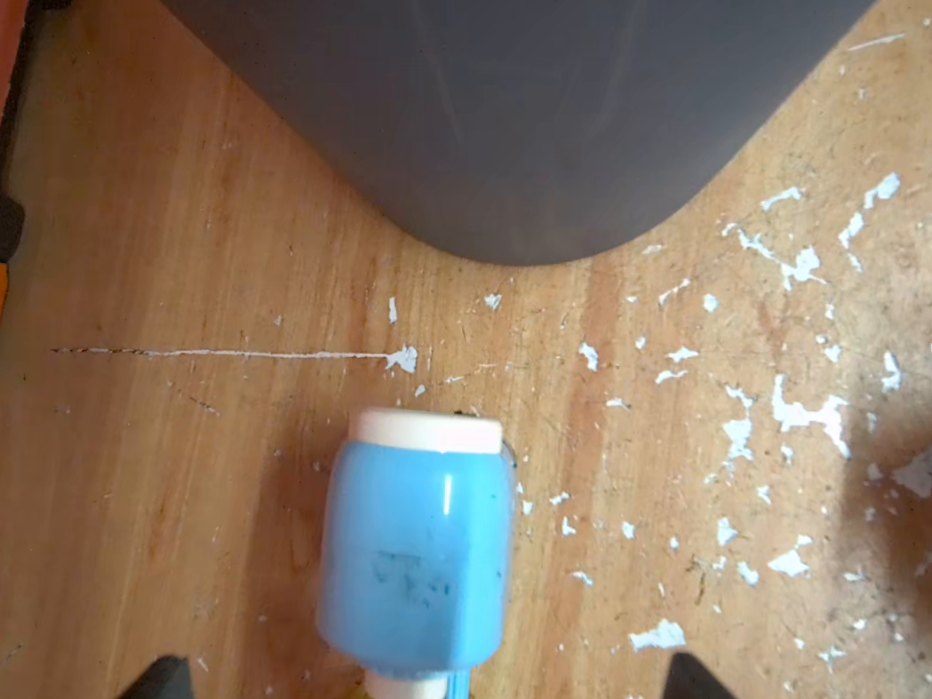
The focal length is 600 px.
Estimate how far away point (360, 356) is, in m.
0.258
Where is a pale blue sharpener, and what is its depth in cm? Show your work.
Position in the image: (426, 471)
Endpoints: (323, 551), (508, 569)
Size in the image = sqrt((508 - 323)^2 + (569 - 551)^2) = 186 px
Real size: about 5.3 cm
Depth = focal length * real size / size in the image = 600 * 5.3 / 186 = 17.1 cm
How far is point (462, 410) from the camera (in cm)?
24.7
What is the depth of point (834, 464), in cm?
21.9
